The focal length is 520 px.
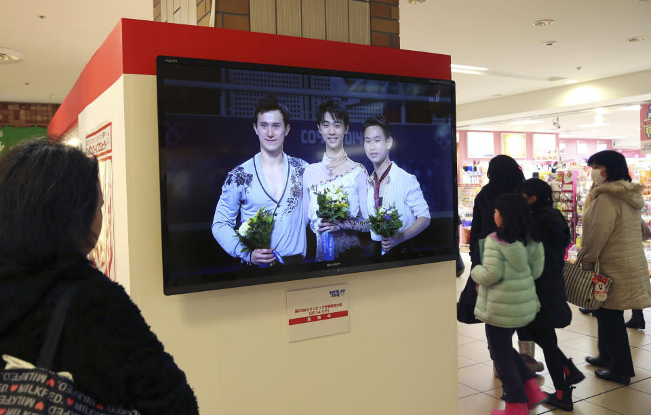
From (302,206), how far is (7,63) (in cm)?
584

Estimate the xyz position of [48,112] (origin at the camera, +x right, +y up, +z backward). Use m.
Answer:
(-4.95, 1.71, -9.29)

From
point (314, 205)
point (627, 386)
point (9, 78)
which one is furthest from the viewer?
point (9, 78)

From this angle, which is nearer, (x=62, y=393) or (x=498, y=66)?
(x=62, y=393)

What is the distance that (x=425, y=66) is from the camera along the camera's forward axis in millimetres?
2572

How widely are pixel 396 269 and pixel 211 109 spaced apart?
117 centimetres

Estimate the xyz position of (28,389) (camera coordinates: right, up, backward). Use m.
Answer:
(-0.61, -0.37, -1.06)

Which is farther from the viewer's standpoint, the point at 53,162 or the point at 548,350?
the point at 548,350

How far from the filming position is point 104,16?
4.76 m

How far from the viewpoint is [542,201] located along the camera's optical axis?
3.39 m

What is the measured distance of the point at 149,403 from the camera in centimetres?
121

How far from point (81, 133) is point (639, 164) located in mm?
9322

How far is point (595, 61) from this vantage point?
24.0 ft

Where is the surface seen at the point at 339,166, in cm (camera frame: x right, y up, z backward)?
(6, 18, -226)

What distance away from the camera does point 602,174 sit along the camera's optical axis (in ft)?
13.3

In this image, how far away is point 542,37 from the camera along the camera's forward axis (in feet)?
19.6

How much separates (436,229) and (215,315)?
111 centimetres

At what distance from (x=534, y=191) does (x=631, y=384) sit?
1702 mm

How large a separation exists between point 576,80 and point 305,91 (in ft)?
26.5

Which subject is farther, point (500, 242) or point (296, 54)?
point (500, 242)

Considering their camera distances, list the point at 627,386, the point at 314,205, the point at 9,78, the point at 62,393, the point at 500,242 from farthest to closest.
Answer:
the point at 9,78, the point at 627,386, the point at 500,242, the point at 314,205, the point at 62,393

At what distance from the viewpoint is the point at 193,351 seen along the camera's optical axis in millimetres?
2084

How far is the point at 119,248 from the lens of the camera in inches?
82.3
